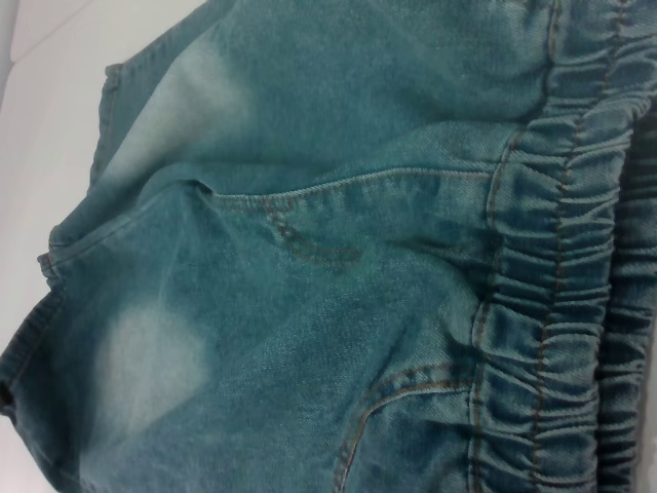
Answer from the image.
The camera sees the gathered waistband at [554, 307] at a depth of 0.223 m.
Of the two, point [81, 265] and point [477, 455], the farther is point [81, 265].
From where the picture was taken, point [155, 377] is about 0.407 m away.
Point [564, 271] lies at roughly 0.222 m from the camera.
Between point [24, 134] and point [77, 331], the more distant from the lens is point [24, 134].
Along the camera's viewing axis, point [418, 355] is 0.256 m out.
Between point [81, 265] and the gathered waistband at [554, 307], the distance is 0.397 m.
